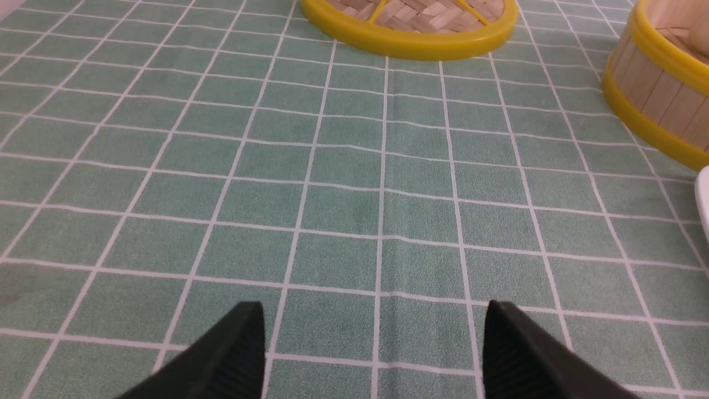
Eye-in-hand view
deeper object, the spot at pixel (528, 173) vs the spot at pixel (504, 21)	The spot at pixel (504, 21)
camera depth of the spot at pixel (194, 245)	280 mm
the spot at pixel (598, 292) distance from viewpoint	278 mm
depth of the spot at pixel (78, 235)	279 mm
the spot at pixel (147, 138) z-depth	345 mm
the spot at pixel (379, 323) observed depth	254 mm
